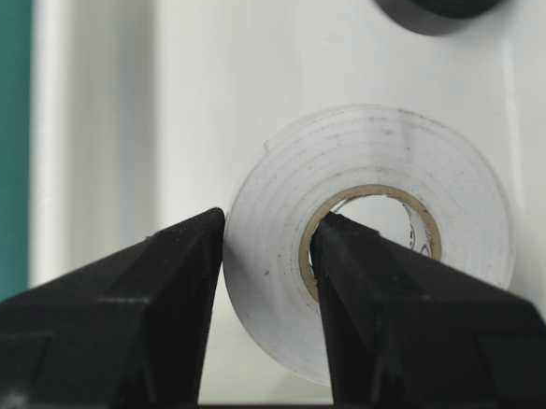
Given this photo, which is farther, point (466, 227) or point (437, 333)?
point (466, 227)

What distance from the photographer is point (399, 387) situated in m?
0.076

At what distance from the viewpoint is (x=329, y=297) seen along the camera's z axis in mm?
131

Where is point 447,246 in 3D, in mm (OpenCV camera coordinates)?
(40, 10, 141)

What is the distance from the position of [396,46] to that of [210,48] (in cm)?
8.3

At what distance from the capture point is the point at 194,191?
23.7cm

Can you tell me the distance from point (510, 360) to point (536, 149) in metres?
0.213

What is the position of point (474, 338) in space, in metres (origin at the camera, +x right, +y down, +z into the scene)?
(0.026, 0.018, 0.079)

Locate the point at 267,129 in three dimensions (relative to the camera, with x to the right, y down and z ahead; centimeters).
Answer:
(-0.2, -3.1, 24.9)

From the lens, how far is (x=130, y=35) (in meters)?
0.238

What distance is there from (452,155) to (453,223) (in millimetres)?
16

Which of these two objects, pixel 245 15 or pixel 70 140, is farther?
pixel 245 15

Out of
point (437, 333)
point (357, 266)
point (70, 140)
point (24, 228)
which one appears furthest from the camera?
point (24, 228)

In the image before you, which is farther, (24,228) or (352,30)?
(352,30)

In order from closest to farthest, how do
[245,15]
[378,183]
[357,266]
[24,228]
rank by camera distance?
[357,266], [378,183], [24,228], [245,15]

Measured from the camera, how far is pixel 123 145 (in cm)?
23.2

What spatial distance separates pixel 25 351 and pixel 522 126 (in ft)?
0.817

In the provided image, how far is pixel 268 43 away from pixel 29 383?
20.0 cm

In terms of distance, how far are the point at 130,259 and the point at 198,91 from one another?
0.144 metres

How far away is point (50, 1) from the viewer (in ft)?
0.637

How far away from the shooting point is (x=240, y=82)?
0.248 meters

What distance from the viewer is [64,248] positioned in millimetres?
185

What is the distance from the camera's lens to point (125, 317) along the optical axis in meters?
0.084
